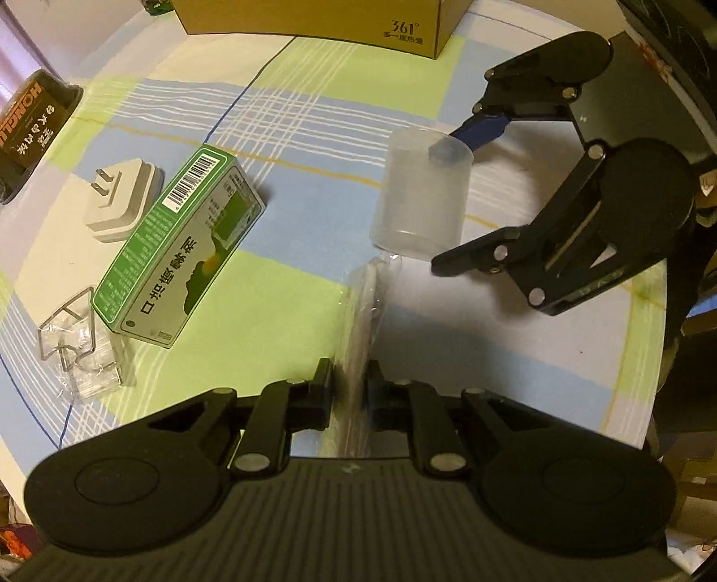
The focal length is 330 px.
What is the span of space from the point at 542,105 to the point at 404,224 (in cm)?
9.7

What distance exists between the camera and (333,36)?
0.861ft

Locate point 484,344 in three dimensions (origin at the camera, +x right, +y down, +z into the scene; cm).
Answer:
(7.1, 3.2, 16.6)

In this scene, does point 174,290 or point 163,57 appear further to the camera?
point 163,57

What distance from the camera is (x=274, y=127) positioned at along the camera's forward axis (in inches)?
9.04

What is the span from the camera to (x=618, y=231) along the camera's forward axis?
0.089m

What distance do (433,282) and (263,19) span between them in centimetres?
32.5

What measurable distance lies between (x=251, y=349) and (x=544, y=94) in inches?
8.20

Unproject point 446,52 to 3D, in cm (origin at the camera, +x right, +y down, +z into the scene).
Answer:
(8.8, -21.6, 24.5)

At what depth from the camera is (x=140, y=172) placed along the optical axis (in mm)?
202

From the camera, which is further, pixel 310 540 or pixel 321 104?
pixel 321 104

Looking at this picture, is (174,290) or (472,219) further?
(472,219)

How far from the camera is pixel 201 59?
0.281 meters

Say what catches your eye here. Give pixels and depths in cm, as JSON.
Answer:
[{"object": "bench", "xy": [278, 323], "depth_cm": 18.2}, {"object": "bagged remote", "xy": [360, 323], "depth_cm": 13.6}]

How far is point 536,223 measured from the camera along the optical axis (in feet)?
0.390

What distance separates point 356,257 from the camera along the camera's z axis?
0.622ft

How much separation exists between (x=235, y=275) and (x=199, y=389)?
0.237 feet

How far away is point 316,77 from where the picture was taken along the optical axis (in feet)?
0.806
